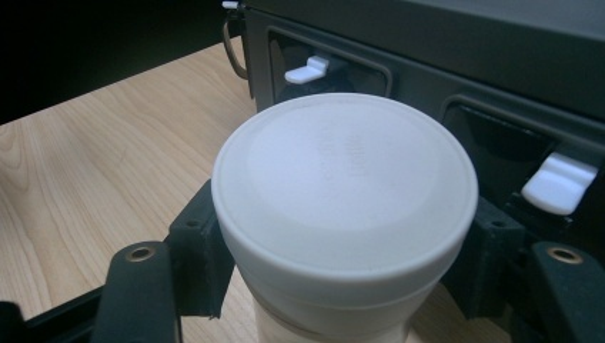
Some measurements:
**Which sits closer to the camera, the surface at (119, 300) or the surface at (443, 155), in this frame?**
surface at (119, 300)

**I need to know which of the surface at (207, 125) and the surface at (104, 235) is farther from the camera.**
surface at (207, 125)

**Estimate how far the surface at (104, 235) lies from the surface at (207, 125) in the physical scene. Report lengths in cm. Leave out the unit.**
15.5

